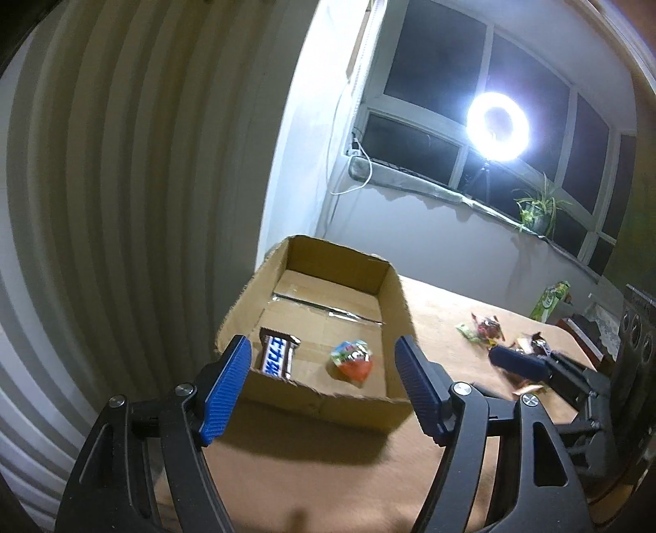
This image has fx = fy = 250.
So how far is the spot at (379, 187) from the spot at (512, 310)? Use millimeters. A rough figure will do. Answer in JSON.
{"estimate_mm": 844}

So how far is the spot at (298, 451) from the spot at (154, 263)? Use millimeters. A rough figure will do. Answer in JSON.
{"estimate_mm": 259}

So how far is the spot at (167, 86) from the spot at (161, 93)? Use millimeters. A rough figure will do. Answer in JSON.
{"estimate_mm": 10}

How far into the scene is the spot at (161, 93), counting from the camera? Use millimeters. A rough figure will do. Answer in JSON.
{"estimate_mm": 163}

